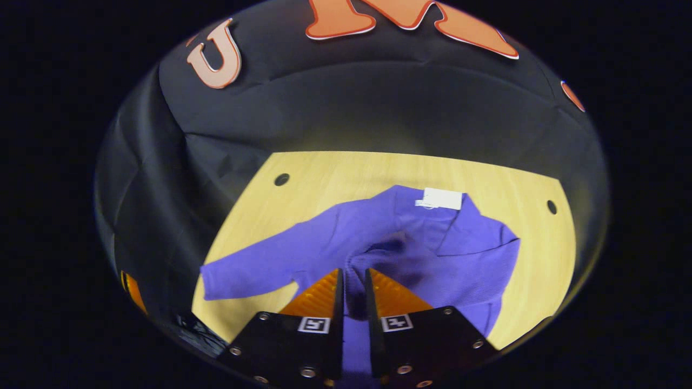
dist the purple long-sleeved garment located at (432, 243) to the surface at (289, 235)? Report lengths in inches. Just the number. 11.8
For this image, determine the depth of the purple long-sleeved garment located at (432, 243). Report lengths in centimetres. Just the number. 29.2
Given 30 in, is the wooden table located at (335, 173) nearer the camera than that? yep
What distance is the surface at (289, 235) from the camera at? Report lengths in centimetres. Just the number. 36.6
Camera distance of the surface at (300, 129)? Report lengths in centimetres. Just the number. 41.8
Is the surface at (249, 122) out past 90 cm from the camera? nope
